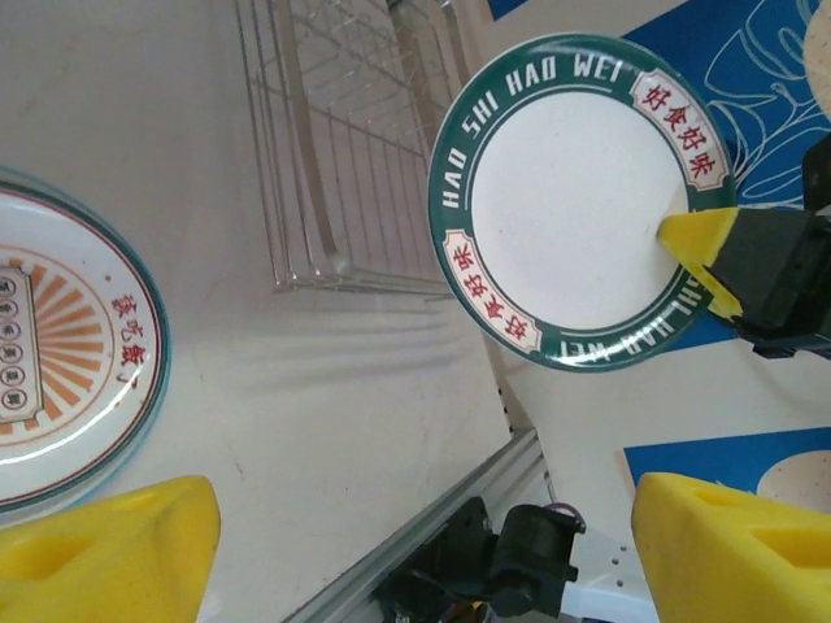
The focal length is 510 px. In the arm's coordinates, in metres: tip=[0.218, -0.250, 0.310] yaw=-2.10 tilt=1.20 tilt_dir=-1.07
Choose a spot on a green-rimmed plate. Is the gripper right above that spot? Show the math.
Green-rimmed plate: pixel (571, 195)
Spot straight below the gripper: left of the image
Error right in the image ≈ 0.152 m
Error up in the image ≈ 0.177 m
Image right, in the arm's axes = (cos(yaw), sin(yaw)) = (cos(-2.10), sin(-2.10)) = (-0.505, -0.863)
Image up, in the arm's axes = (-sin(yaw), cos(yaw)) = (0.863, -0.505)
Move = error right * image right + error up * image up = 0.152 * (-0.505, -0.863) + 0.177 * (0.863, -0.505) = (0.076, -0.221) m
New position = tip + move = (0.218, -0.250) + (0.076, -0.221) = (0.294, -0.471) m
Distance to move = sqrt(0.076^2 + (-0.221)^2) = 0.234 m
Lined up (within 0.02 m)? 0.234 >= 0.02, so no
